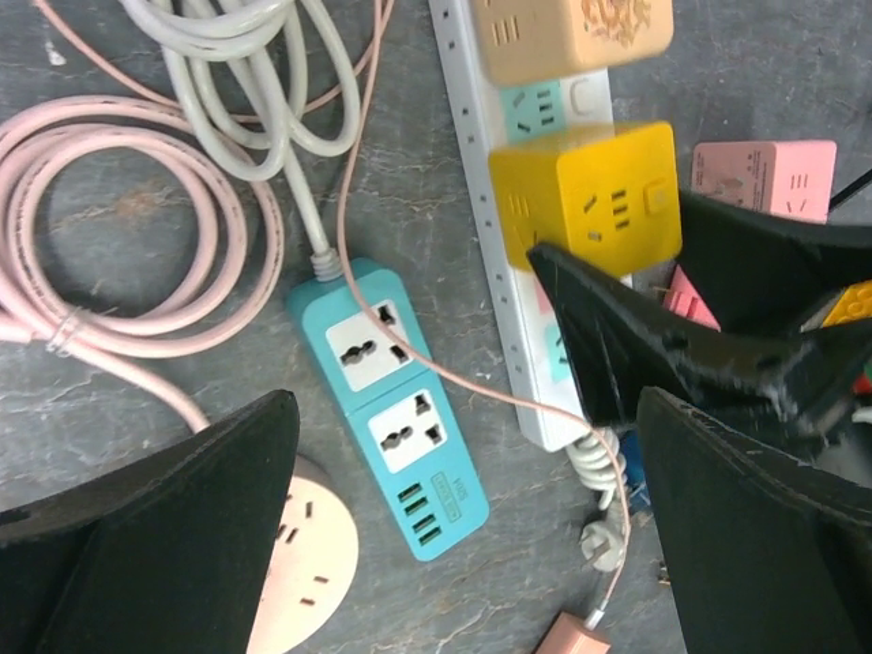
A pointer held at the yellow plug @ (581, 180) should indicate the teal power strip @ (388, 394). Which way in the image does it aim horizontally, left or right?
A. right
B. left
B. left
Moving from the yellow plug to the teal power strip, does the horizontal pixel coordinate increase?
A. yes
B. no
B. no
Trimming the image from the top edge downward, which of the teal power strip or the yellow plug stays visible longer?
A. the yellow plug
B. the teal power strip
B. the teal power strip
